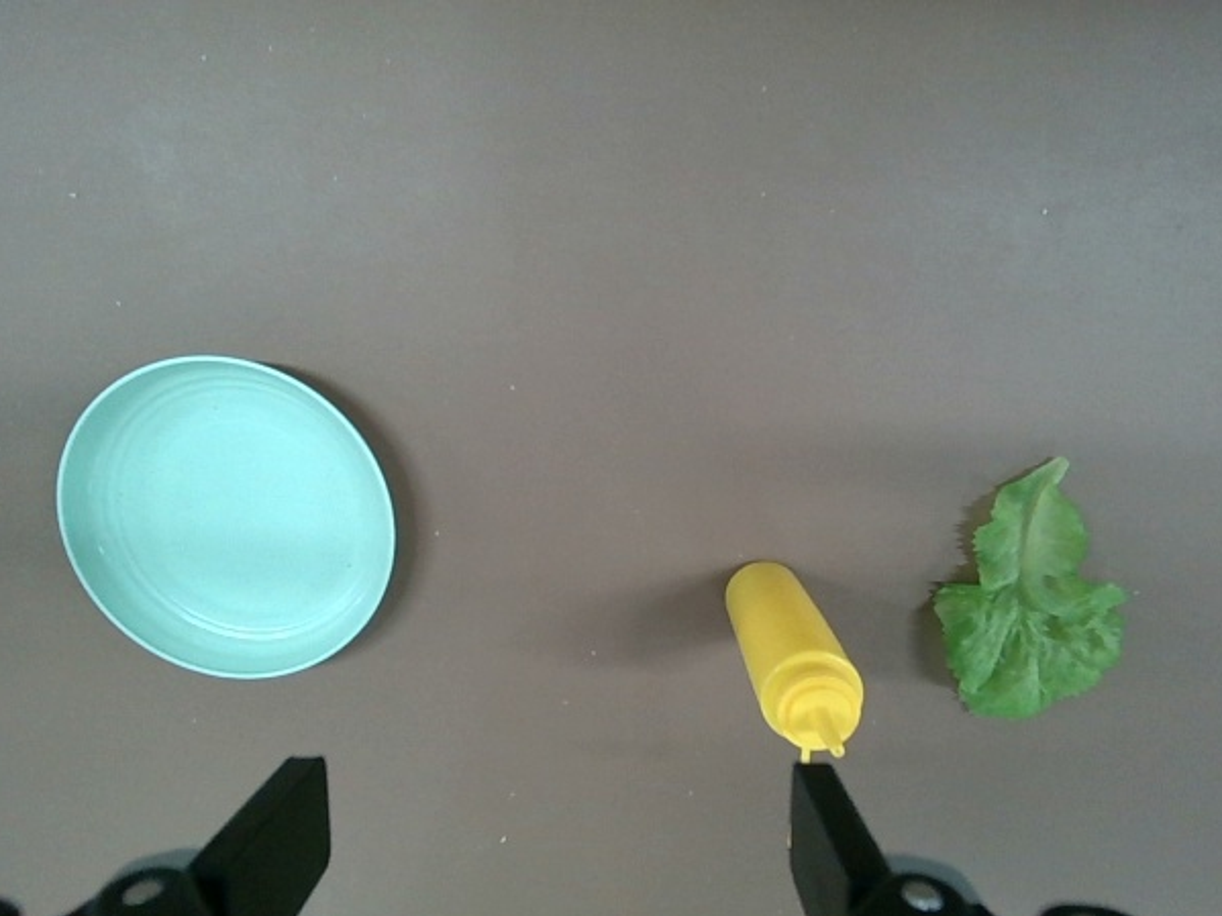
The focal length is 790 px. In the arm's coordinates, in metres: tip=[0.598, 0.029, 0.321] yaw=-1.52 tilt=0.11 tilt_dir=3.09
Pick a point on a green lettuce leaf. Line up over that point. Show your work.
Green lettuce leaf: pixel (1029, 613)
Spot straight below the gripper: (601, 472)
Offset right in the picture ≈ 0.264 m
Offset up in the picture ≈ -0.090 m
Picture right, in the arm's axes = (cos(yaw), sin(yaw)) = (cos(-1.52), sin(-1.52)) = (0.051, -0.999)
Picture up, in the arm's axes = (-sin(yaw), cos(yaw)) = (0.999, 0.051)
Move = offset right * picture right + offset up * picture up = 0.264 * (0.051, -0.999) + (-0.090) * (0.999, 0.051) = (-0.076, -0.268) m
Goal = tip + move = (0.598, 0.029) + (-0.076, -0.268) = (0.522, -0.239) m
Length of the move = sqrt((-0.076)^2 + (-0.268)^2) = 0.279 m
Lined up already (within 0.02 m)? 0.279 >= 0.02, so no
